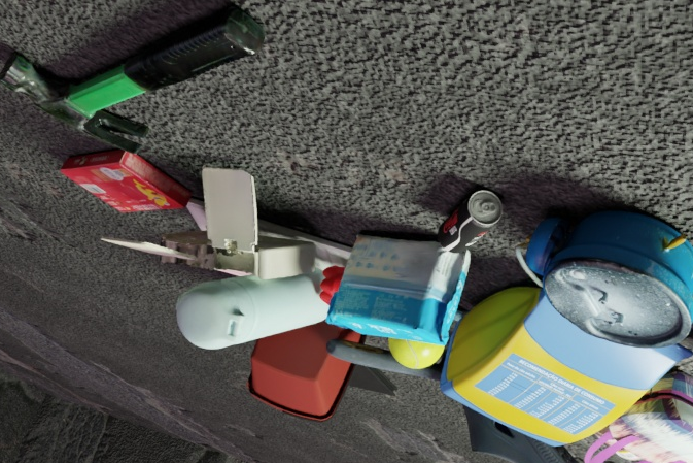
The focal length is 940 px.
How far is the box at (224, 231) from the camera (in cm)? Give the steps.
Edge pixels: (105, 237), (287, 275)
Actual span across the line of sight: about 18.6 cm
Apparent span = sqrt((287 - 105)^2 + (275 - 237)^2) = 186 px
Distance = focal length * actual span / apparent span = 940 * 18.6 / 186 = 94.0 cm
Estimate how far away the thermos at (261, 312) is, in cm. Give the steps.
Edge pixels: (176, 322), (318, 286)
Actual span across the line of sight: about 15.0 cm
Apparent span = sqrt((318 - 176)^2 + (322 - 286)^2) = 146 px
Distance = focal length * actual span / apparent span = 940 * 15.0 / 146 = 96.6 cm
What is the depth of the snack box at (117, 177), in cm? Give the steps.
Edge pixels: (60, 169), (190, 197)
Actual span across the line of sight: about 14.4 cm
Apparent span = sqrt((190 - 60)^2 + (197 - 169)^2) = 133 px
Distance = focal length * actual span / apparent span = 940 * 14.4 / 133 = 101.8 cm
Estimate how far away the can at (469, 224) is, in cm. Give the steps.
Edge pixels: (441, 249), (498, 195)
Actual span across the line of sight: about 6.5 cm
Apparent span = sqrt((498 - 441)^2 + (249 - 195)^2) = 79 px
Distance = focal length * actual span / apparent span = 940 * 6.5 / 79 = 77.3 cm
